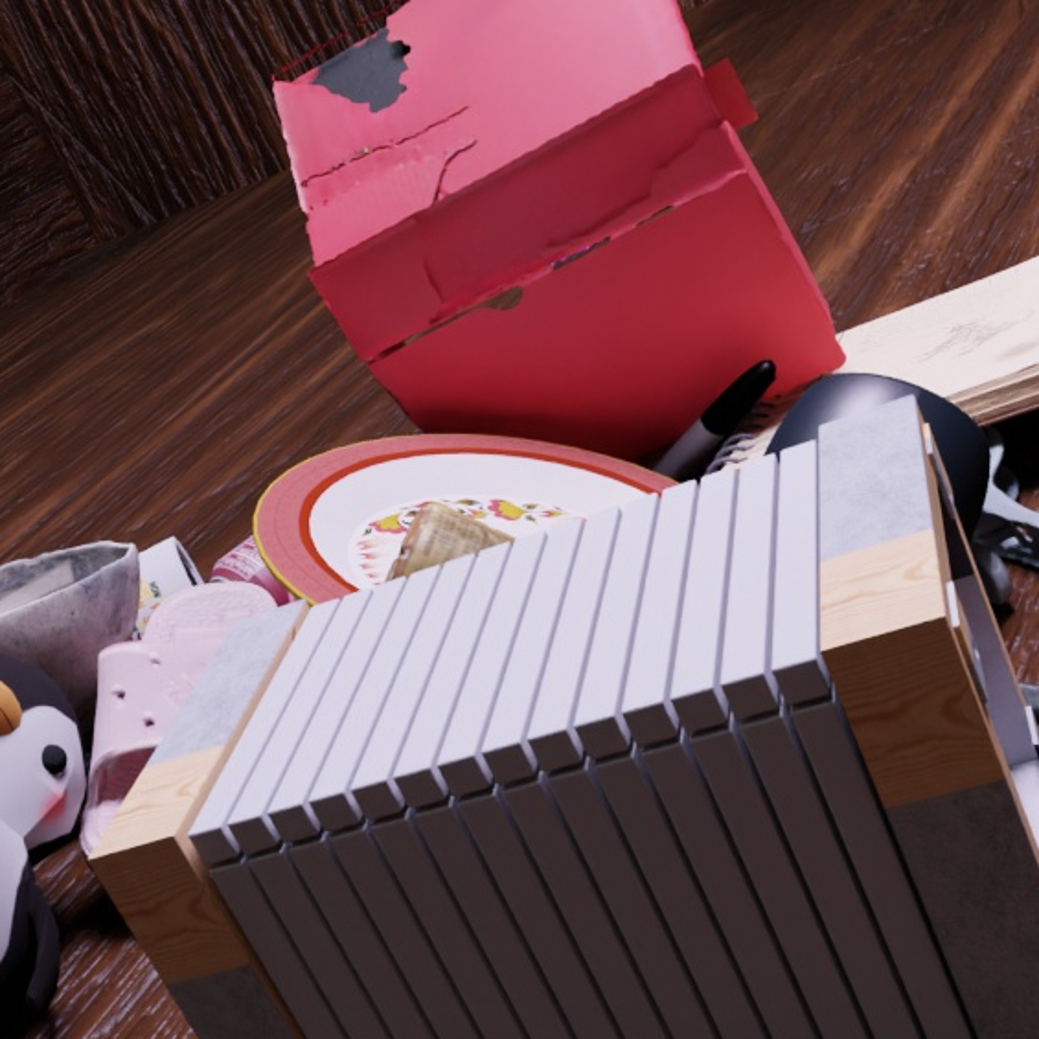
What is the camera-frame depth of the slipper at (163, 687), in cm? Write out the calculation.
Edge pixels: (269, 593), (80, 845)
True size across the view ≈ 15.4 cm
Apparent size = sqrt((269 - 80)^2 + (845 - 593)^2) = 315 px
Focal length ≈ 1690 px
Depth = focal length * true size / apparent size = 1690 * 15.4 / 315 = 82.6 cm
